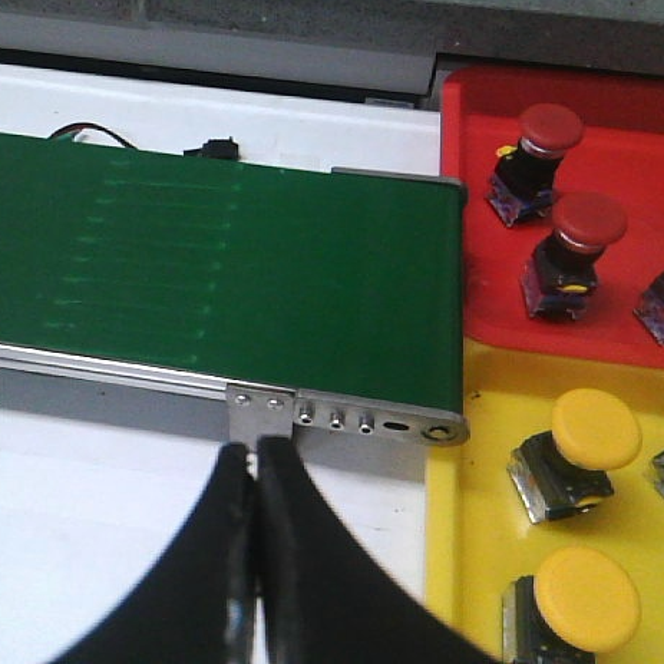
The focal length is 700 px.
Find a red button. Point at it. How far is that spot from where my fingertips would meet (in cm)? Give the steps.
Where the fingertips would meet: pixel (267, 497), depth: about 11.7 cm
Red button: pixel (551, 126), depth: about 42.0 cm
Forward = object depth - fingertip depth = 42.0 - 11.7 = 30.3 cm
Right of the fingertips: about 17.5 cm
Down from the fingertips: about -13.6 cm
Straight-line distance = sqrt(forward^2 + right^2 + down^2) = sqrt(30.3^2 + 17.5^2 + (-13.6)^2) = 37.5 cm
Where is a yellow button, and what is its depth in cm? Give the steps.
Location: (595, 430)
Edges: (552, 429), (638, 429)
Apparent size = 638 - 552 = 86 px
True size: about 3.5 cm
Depth = focal length * true size / apparent size = 700 * 3.5 / 86 = 28.5 cm
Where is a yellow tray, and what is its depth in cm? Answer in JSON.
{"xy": [481, 538], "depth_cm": 35.3}
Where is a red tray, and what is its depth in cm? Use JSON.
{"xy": [644, 154], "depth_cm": 51.8}
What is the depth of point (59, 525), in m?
0.364
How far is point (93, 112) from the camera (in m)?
0.557
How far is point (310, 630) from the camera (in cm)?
6.4
